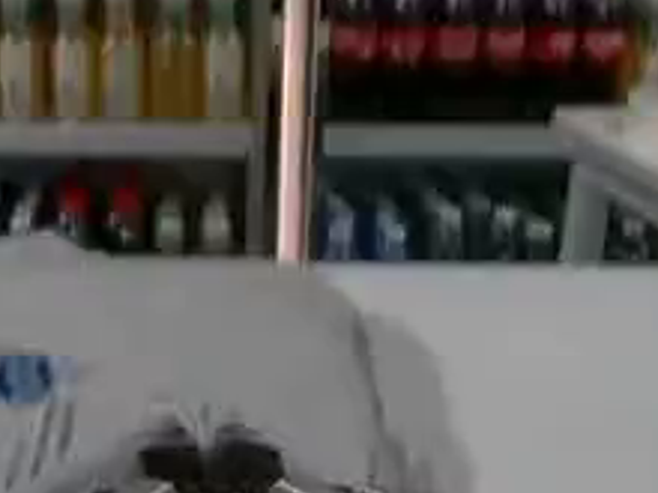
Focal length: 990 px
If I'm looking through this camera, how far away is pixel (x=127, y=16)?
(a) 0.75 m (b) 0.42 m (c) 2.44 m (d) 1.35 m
(d)
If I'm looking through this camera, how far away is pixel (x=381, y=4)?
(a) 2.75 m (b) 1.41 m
(b)
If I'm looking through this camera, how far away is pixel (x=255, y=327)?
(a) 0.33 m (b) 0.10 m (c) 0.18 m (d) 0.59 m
(d)
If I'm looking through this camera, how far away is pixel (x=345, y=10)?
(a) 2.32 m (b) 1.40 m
(b)
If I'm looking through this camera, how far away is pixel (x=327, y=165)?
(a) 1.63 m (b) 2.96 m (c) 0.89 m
(a)
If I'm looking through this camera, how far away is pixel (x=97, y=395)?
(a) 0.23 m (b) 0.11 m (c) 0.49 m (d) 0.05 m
(c)
